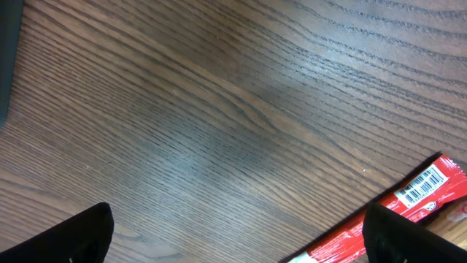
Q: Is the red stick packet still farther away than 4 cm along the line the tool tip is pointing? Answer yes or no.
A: Yes
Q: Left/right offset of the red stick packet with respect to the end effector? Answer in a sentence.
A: The off-center distance of the red stick packet from the gripper centerline is 14.6 cm to the right.
